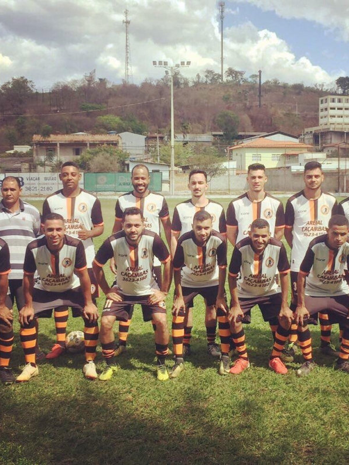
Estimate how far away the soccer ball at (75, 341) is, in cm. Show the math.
Opposite edges: (75, 330), (75, 353)
Real span ≈ 29.5 cm
Span in the image = 353 − 330 = 23 px
Focal length ≈ 470 px
Distance = focal length × real span / span in the image = 470 × 29.5 / 23 = 602.8 cm
